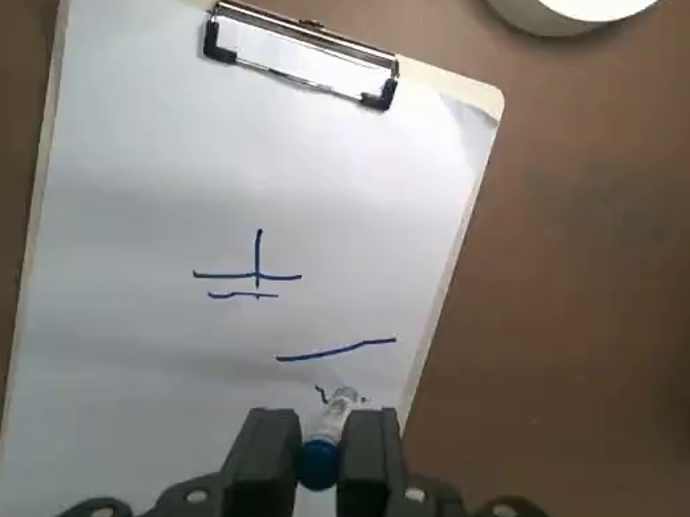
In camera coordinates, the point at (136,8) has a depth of 24 cm.
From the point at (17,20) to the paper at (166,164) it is 9 cm.
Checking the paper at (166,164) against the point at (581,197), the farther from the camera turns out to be the point at (581,197).
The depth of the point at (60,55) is 24 cm.
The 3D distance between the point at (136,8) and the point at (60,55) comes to 4 cm.
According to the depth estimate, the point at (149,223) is 26 cm from the camera.
